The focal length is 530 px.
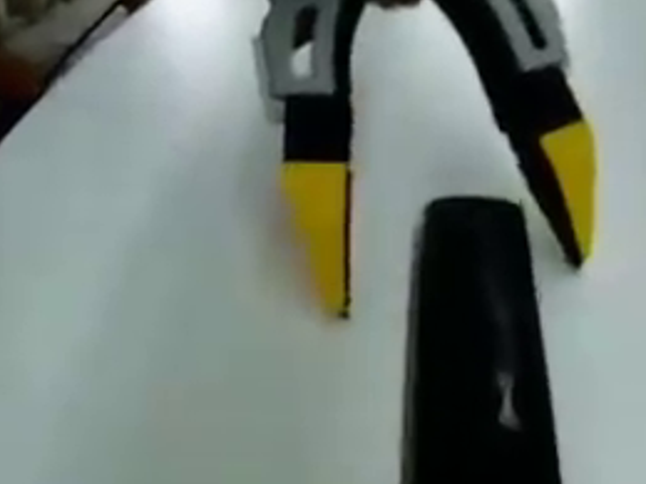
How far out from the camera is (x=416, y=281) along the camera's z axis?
6.86 inches

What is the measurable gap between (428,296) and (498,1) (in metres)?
0.105

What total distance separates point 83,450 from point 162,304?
62mm

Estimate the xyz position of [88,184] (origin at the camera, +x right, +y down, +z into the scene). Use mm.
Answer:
(-127, -30, 259)

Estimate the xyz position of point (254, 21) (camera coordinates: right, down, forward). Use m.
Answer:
(-0.063, -0.174, 0.394)

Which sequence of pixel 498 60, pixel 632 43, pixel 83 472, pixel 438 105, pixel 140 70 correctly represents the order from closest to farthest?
pixel 83 472
pixel 498 60
pixel 438 105
pixel 632 43
pixel 140 70

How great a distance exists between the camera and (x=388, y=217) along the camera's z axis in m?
0.204

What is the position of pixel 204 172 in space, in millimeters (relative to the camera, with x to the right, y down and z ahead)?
(-57, -33, 246)

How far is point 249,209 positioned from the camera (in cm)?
22.1

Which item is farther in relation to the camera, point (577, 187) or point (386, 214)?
point (386, 214)

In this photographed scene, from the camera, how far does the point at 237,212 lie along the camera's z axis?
0.221 meters

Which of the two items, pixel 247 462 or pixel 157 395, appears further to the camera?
pixel 157 395

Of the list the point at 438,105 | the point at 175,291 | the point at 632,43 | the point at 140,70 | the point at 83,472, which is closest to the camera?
the point at 83,472

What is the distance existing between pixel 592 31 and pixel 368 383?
0.315m

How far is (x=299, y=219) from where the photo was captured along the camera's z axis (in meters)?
0.168

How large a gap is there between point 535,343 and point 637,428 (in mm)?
40

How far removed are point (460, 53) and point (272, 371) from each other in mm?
234

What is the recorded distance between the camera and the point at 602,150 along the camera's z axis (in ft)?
0.718

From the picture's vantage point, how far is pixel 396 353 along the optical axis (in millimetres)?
159

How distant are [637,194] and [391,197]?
10.6cm

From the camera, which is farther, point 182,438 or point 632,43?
point 632,43

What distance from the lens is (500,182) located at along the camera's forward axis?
211 millimetres

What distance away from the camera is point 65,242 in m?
0.228
